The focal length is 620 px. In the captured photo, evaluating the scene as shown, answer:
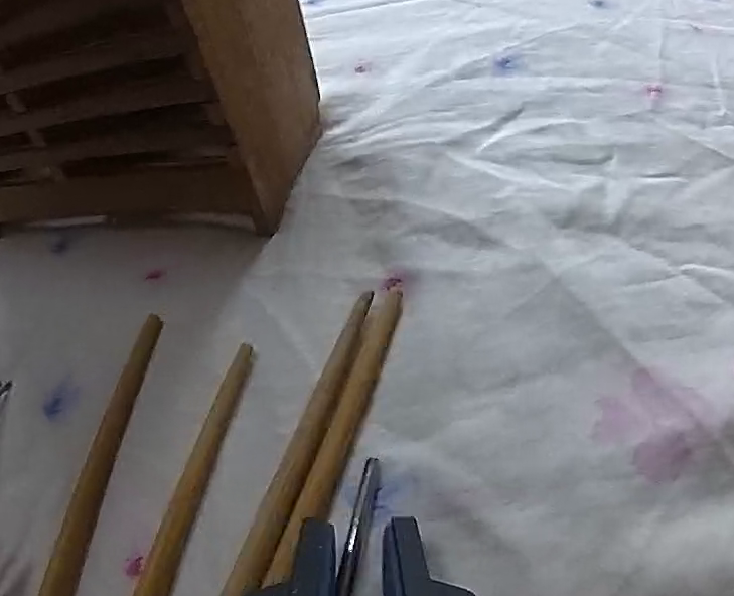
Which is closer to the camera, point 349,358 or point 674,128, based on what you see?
point 349,358

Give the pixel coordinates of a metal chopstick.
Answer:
(359, 524)

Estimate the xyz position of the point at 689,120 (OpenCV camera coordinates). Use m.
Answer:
(0.114, -0.066, 0.194)

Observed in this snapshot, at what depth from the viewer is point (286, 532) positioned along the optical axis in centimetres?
12.5

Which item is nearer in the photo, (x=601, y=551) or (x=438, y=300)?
(x=601, y=551)

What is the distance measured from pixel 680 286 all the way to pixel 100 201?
0.18 metres

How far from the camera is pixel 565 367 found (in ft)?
0.46

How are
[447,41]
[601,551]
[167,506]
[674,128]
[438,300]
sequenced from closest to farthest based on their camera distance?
[601,551] < [167,506] < [438,300] < [674,128] < [447,41]

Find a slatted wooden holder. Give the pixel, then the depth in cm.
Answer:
[98,91], 15.9 cm

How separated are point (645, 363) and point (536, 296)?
33 millimetres

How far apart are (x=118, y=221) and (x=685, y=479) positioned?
0.19 m

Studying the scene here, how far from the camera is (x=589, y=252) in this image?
0.532 ft

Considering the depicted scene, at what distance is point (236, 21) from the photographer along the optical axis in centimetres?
15.5

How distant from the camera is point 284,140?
19.1 centimetres

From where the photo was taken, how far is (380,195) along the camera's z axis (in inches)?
7.49

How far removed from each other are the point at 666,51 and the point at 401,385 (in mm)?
191

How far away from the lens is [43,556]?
0.13 meters

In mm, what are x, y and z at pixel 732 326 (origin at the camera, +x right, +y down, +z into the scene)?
(94, 5, 139)

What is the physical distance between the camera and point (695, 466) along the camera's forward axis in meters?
0.12
